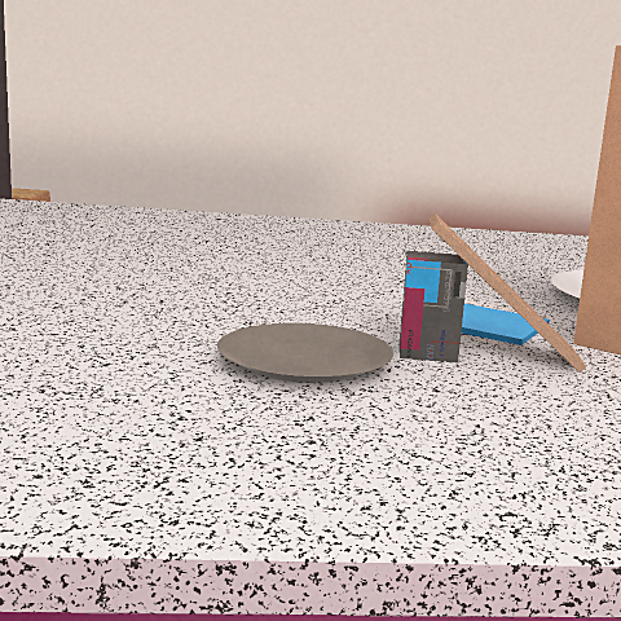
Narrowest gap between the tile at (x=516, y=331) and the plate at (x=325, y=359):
9.6 centimetres
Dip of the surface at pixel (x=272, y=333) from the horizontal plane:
30°
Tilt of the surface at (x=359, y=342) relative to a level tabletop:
29°
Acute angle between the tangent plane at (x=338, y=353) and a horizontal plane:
0°
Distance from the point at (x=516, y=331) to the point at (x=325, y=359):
19.5 centimetres
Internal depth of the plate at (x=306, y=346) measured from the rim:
0.9 centimetres
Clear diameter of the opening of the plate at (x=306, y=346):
12.7 centimetres
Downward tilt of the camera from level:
15°
